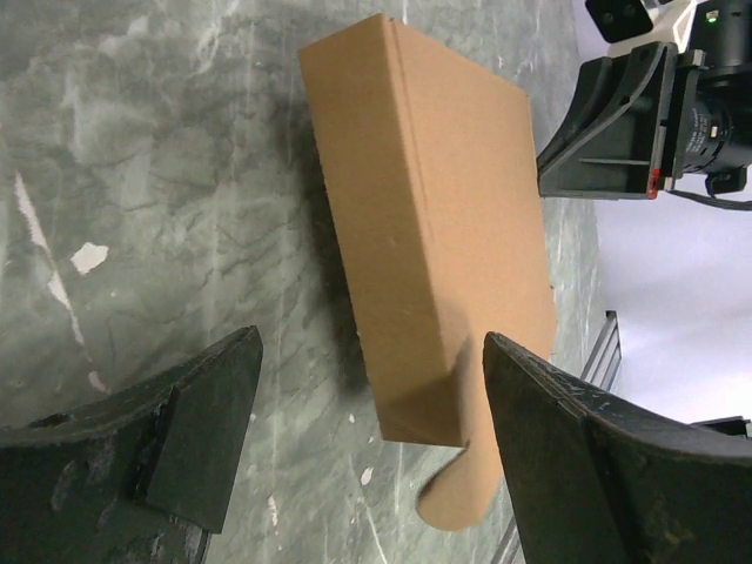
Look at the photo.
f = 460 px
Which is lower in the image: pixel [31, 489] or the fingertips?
Pixel [31, 489].

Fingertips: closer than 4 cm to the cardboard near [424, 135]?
No.

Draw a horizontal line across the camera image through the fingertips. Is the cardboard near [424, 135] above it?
Yes.

